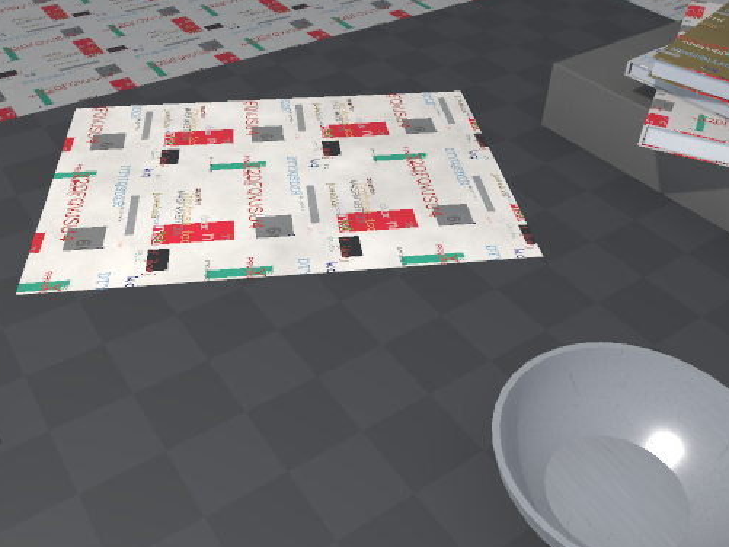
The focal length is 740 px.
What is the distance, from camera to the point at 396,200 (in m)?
0.48

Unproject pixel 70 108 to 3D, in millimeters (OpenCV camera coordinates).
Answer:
(-222, -125, 559)

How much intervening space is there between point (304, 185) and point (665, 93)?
233mm

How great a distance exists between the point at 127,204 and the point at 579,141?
31.3 cm

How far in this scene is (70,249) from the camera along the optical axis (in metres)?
0.43

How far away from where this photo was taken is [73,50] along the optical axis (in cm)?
209.0

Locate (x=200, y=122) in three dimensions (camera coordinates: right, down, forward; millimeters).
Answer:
(-121, -111, 546)

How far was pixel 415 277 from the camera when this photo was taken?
0.42 metres

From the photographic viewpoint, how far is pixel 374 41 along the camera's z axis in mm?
663

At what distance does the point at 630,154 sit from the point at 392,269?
194 millimetres

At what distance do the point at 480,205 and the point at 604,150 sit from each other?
109mm

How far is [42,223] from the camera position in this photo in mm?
450

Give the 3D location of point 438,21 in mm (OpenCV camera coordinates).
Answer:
(70, -239, 701)

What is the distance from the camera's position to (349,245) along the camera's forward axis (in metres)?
0.44

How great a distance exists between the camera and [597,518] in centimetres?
30.2

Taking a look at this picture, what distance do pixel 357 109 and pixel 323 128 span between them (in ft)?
0.13

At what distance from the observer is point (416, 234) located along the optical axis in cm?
44.9
